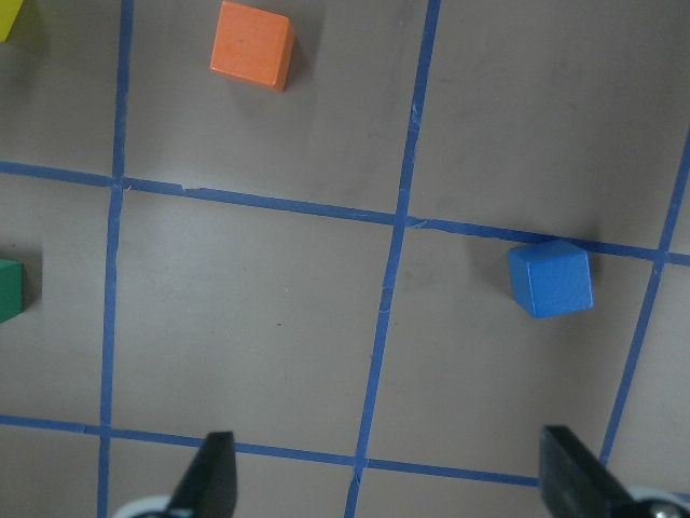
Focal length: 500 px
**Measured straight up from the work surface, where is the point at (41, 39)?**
0.0 centimetres

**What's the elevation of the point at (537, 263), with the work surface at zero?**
4.8 centimetres

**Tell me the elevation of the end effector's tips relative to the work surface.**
29.2 centimetres

